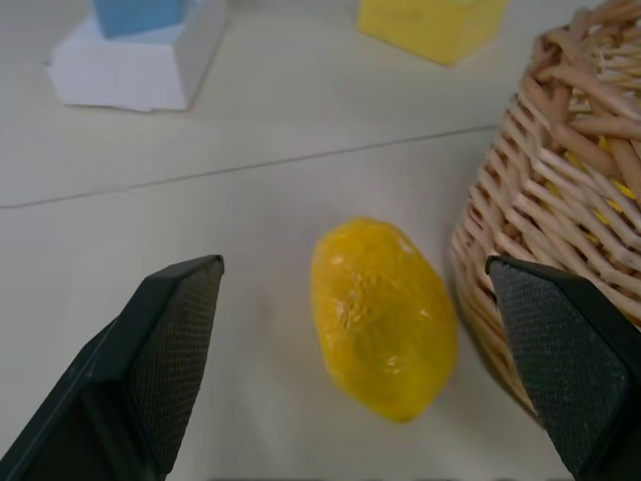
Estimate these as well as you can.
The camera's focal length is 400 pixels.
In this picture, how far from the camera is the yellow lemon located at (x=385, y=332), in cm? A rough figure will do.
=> 13 centimeters
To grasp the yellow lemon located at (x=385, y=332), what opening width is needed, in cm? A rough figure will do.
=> 5 centimeters
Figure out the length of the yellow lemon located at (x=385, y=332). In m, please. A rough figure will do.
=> 0.07 meters
